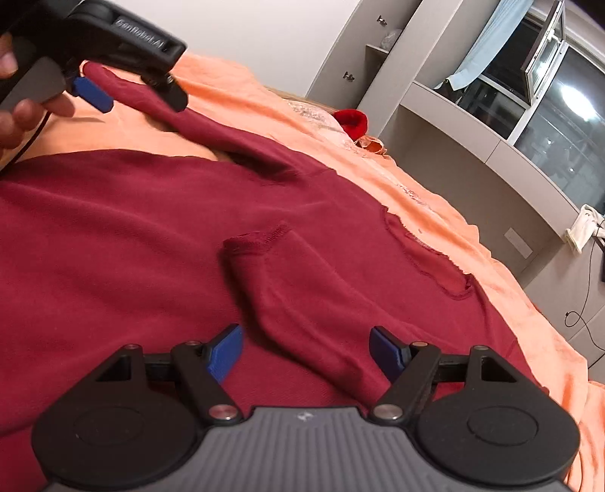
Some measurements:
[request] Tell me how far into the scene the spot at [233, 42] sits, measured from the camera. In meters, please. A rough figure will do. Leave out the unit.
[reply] 1.23
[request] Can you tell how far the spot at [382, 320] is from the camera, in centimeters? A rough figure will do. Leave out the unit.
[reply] 17
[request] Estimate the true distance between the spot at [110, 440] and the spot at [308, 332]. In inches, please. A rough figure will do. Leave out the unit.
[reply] 4
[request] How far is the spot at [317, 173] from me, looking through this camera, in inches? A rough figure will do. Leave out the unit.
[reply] 13
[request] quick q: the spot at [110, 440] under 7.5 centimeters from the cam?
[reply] yes
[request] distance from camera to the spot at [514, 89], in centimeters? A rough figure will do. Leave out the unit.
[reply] 149
